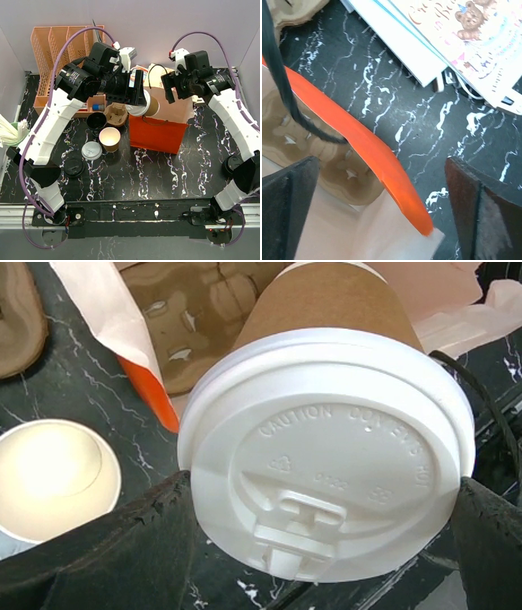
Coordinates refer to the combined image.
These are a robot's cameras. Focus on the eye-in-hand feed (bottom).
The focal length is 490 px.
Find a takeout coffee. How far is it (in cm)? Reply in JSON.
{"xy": [325, 415], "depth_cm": 12.2}
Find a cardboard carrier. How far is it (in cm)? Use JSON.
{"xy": [201, 302], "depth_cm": 42.4}
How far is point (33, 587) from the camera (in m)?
0.062
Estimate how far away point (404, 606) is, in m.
0.584
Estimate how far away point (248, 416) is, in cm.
12.0
